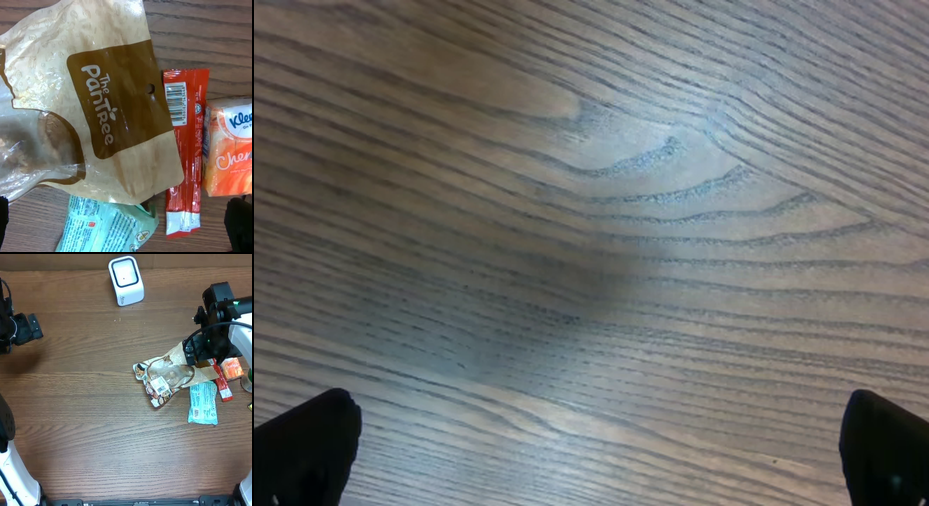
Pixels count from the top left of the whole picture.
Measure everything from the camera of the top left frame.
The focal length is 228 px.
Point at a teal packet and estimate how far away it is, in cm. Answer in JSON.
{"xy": [105, 227], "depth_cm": 18.9}
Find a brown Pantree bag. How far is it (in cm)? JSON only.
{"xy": [99, 91], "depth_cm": 14.9}
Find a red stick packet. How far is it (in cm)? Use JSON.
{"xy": [184, 146], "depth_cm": 17.9}
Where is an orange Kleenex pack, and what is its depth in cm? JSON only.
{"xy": [246, 146], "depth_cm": 16.2}
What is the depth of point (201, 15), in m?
0.159
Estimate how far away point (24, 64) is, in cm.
14.9
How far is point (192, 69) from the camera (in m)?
0.170
